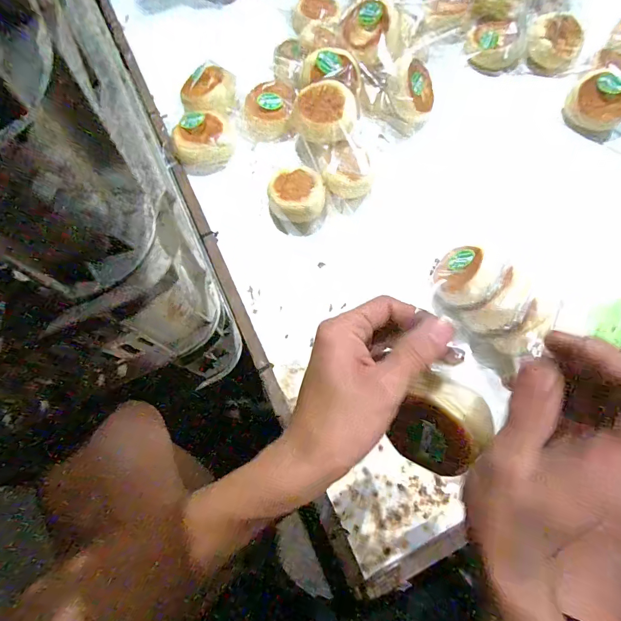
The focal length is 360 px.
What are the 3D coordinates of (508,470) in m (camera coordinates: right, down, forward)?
(0.105, 0.085, 0.189)

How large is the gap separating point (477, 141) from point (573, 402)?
1.855 ft

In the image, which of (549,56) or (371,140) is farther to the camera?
(549,56)

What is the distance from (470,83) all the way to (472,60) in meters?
0.036

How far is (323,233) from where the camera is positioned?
1.705ft

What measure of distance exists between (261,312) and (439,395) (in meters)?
0.302

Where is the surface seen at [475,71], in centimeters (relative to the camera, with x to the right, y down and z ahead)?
(29.7, -43.0, 64.2)

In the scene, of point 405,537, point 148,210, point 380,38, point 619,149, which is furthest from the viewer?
point 619,149

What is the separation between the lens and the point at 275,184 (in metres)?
0.511

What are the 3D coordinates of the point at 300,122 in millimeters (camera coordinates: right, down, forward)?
(-14, -281, 535)

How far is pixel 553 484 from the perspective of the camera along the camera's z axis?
17.6 cm

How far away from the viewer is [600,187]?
0.579m

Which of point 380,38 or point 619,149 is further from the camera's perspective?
point 619,149

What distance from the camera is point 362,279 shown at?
0.508 m

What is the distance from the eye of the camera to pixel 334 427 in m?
0.193

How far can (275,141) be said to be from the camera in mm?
565

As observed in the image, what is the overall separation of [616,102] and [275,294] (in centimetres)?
60.6

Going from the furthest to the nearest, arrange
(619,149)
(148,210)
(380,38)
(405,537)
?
(619,149), (380,38), (405,537), (148,210)

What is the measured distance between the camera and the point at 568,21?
24.67 inches

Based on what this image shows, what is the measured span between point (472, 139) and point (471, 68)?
0.483 feet

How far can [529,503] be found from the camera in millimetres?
181

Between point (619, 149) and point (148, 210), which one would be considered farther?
point (619, 149)

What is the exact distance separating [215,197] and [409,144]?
32.4 cm
